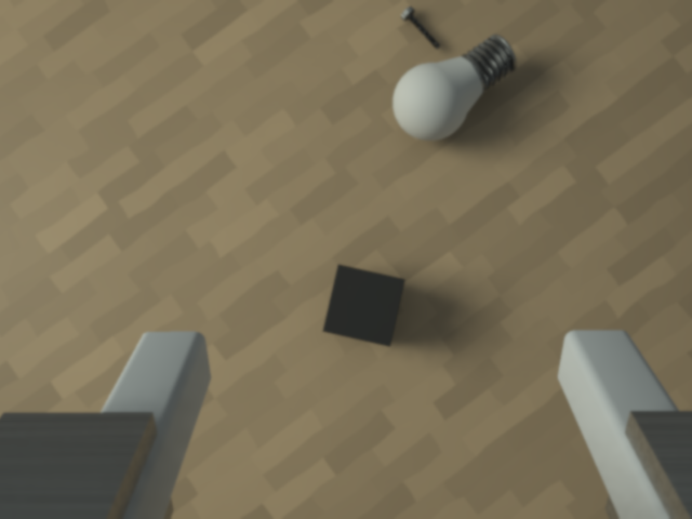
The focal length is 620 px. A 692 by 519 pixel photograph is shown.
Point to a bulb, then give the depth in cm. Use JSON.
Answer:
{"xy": [450, 89], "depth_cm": 34.7}

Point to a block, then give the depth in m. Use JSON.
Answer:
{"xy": [363, 305], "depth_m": 0.341}

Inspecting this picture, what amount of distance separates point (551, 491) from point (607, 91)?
250 mm

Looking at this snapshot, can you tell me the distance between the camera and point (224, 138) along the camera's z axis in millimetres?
393

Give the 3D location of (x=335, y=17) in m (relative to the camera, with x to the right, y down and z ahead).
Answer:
(-0.007, -0.157, 0.400)

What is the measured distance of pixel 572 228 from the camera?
0.380 metres

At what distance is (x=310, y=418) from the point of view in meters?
0.373

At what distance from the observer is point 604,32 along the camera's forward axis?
15.45 inches

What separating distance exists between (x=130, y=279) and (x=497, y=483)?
25.6cm

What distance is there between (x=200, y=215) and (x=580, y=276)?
0.239 m

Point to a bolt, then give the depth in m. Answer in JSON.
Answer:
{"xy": [410, 16], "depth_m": 0.391}

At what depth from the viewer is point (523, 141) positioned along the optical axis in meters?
0.387

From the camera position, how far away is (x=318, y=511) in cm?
36.7

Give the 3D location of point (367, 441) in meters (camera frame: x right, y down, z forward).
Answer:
(0.013, 0.109, 0.370)

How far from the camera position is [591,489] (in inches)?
14.27

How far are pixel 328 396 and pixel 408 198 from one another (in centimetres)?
13.2

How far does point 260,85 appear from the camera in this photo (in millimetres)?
396
